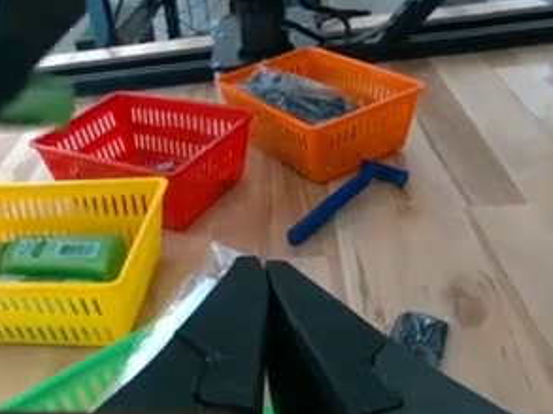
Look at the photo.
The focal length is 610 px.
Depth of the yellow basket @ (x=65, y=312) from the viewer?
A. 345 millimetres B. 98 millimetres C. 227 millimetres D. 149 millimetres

A

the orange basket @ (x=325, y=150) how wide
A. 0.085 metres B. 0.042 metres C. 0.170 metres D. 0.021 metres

C

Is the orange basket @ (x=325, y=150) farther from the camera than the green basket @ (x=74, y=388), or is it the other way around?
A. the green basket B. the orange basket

B

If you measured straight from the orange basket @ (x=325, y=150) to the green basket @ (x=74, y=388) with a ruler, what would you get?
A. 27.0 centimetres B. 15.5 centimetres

A

